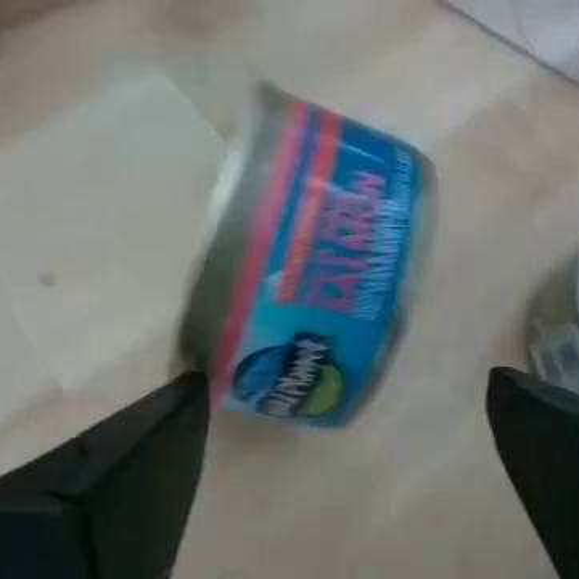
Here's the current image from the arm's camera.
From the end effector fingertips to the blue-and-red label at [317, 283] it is 2.3 centimetres.
